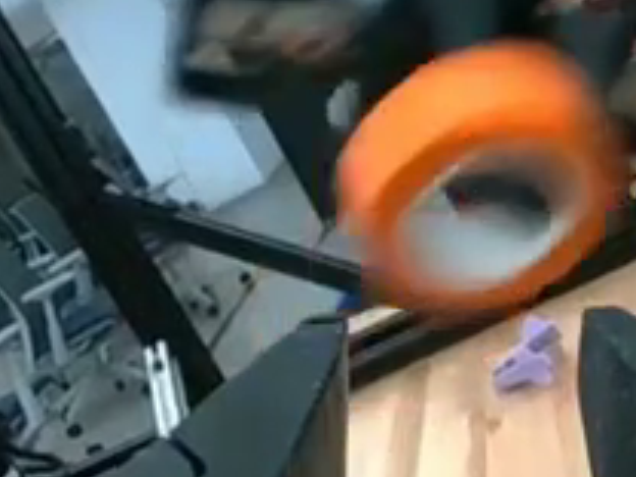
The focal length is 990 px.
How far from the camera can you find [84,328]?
4.46m

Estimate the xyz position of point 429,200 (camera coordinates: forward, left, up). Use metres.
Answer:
(0.229, -0.026, 0.009)

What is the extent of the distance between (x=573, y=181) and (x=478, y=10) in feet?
0.23

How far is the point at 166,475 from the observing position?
0.227 ft

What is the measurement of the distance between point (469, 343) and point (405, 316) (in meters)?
0.07

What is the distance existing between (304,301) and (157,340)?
344.6cm

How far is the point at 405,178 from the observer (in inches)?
8.72

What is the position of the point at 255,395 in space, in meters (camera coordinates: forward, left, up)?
(0.083, 0.005, -0.013)

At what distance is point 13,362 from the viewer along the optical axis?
419.5cm

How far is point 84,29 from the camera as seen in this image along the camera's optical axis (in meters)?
5.36

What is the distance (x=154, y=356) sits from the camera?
31.91 inches

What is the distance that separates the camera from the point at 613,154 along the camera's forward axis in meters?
0.23

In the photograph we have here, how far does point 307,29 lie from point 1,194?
5.04 metres

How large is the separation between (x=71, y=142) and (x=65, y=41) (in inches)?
190.20

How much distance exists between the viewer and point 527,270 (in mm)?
243

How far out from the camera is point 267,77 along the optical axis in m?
0.30

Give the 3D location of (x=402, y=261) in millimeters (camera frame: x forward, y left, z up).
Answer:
(238, -20, -5)
